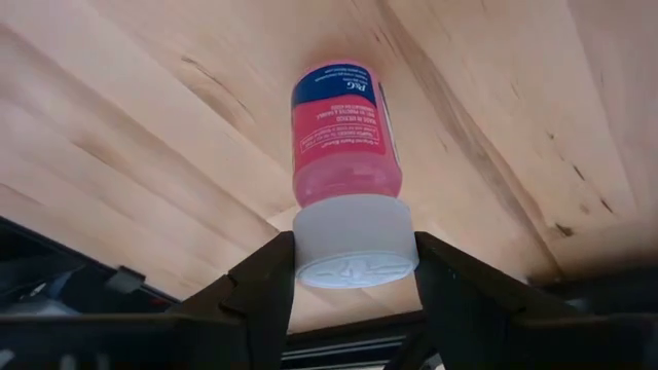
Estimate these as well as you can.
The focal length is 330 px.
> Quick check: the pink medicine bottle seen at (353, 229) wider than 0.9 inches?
yes
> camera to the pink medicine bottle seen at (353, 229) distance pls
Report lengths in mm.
roughly 89 millimetres
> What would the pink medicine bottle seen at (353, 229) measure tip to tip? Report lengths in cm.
roughly 7.7 centimetres
